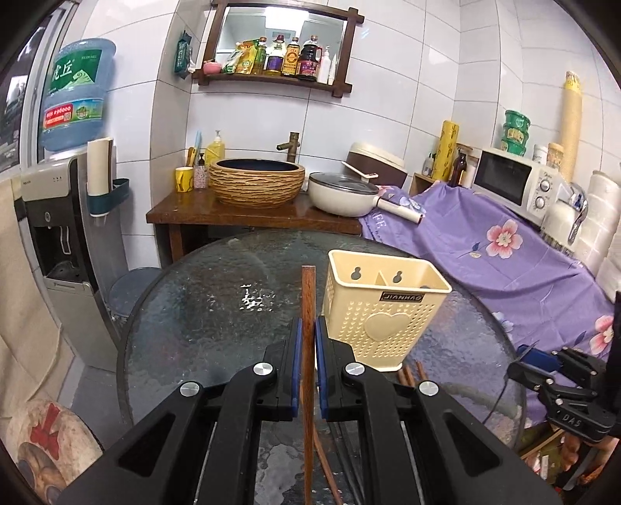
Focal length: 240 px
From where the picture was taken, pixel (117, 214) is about 697 millimeters away.
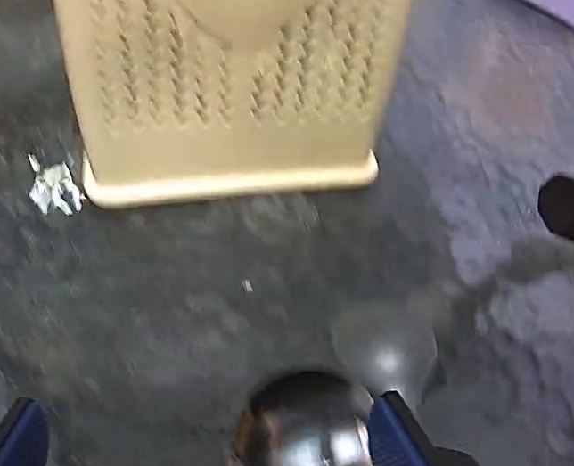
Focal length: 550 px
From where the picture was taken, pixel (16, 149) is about 257 millimeters away.
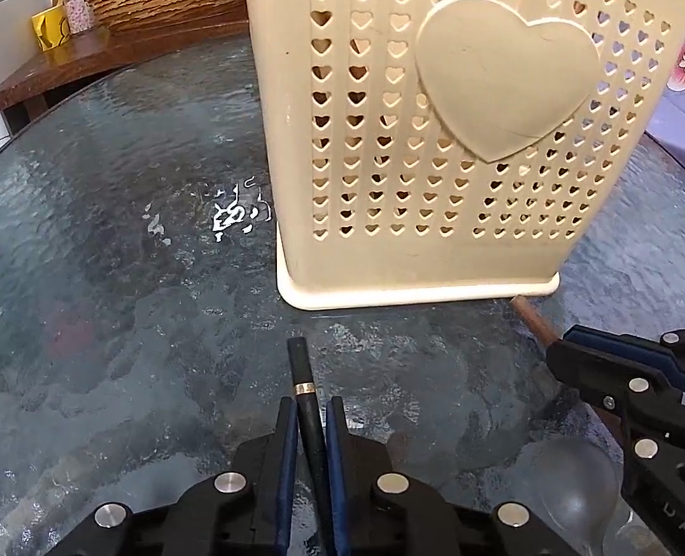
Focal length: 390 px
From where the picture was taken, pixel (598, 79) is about 87 millimeters away.
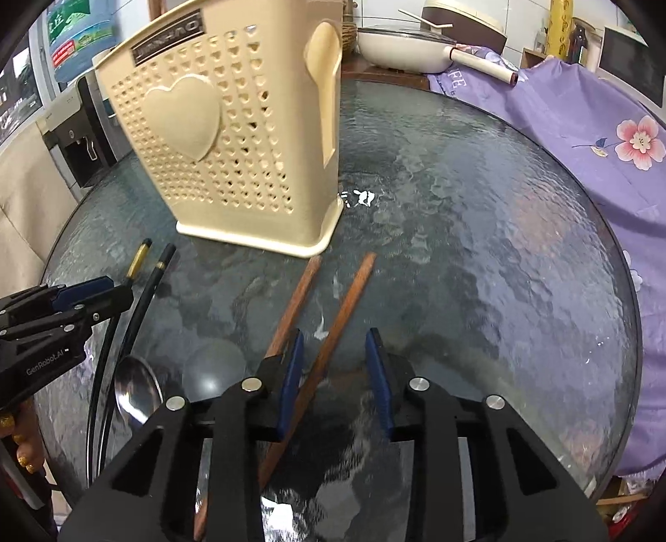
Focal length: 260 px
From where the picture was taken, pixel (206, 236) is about 181 millimeters away.
